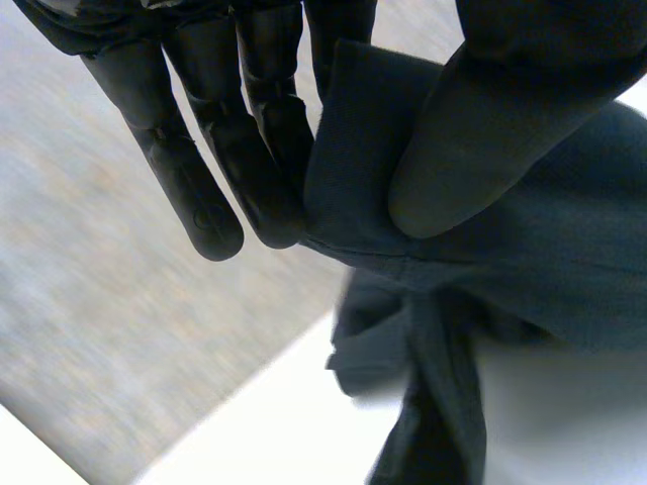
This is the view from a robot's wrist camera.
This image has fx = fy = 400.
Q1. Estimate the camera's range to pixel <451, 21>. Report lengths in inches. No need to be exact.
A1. Approximately 28 in

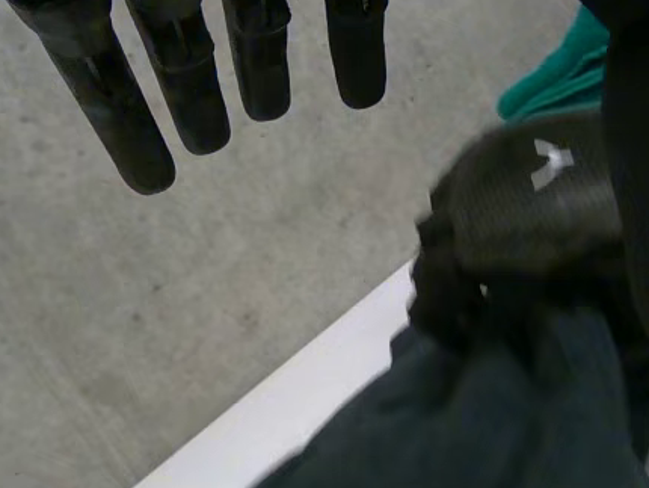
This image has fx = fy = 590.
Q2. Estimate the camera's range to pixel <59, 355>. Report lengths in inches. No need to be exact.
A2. Approximately 24 in

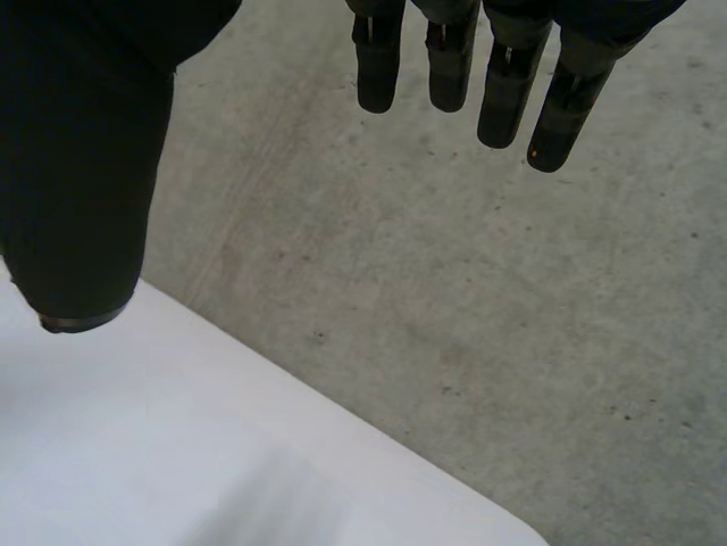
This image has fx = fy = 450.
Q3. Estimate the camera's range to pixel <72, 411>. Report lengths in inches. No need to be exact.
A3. Approximately 15 in

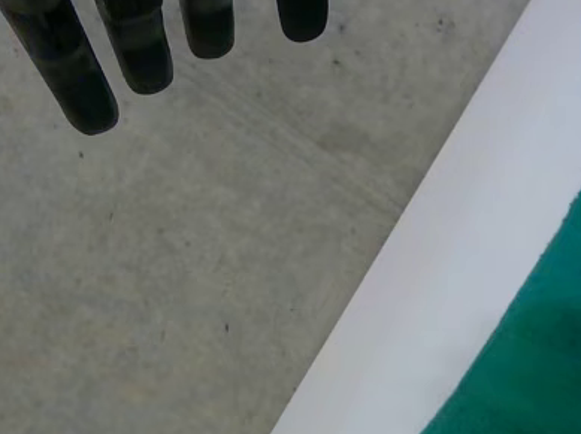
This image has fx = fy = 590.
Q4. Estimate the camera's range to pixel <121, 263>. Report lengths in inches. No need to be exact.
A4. Approximately 24 in

